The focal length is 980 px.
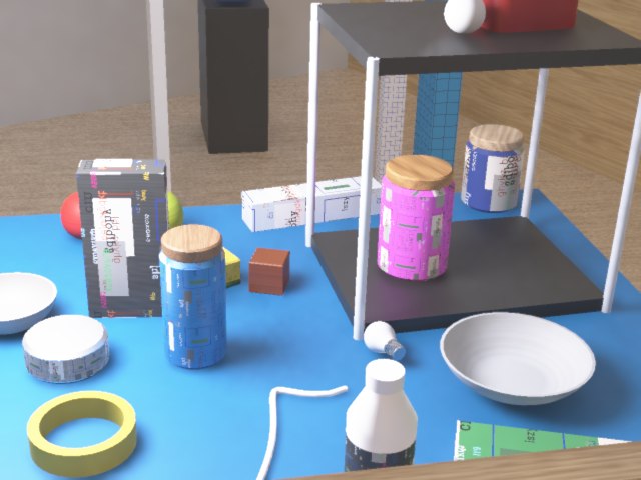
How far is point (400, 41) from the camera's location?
3.267 ft

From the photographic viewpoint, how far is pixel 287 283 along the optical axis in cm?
117.9

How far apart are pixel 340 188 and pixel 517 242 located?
252mm

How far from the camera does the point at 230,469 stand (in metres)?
0.872

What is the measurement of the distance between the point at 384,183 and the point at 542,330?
247 millimetres

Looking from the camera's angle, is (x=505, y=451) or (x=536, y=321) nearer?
(x=505, y=451)

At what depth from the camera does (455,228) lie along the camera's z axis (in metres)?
1.293

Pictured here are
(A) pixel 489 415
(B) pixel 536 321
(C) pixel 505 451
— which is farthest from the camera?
(B) pixel 536 321

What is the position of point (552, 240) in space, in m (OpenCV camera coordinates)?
(0.311, 0.001, 1.309)

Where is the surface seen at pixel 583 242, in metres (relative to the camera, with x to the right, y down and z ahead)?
(0.352, 0.003, 1.307)

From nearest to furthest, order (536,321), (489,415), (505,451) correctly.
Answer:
(505,451) < (489,415) < (536,321)

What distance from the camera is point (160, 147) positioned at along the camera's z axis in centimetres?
265.5

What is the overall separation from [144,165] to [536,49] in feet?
1.391

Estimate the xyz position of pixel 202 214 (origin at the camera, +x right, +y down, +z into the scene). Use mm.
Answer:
(-163, -35, 1352)

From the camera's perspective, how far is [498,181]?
4.445 feet

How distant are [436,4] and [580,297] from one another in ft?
1.257

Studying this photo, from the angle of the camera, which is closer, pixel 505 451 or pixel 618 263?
pixel 505 451

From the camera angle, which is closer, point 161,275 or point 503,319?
point 161,275

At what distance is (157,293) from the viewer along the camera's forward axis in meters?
1.088

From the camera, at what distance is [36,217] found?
1.328m

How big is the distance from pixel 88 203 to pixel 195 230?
0.132 meters

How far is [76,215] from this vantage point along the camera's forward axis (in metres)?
1.233

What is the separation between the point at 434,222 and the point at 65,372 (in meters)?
0.440
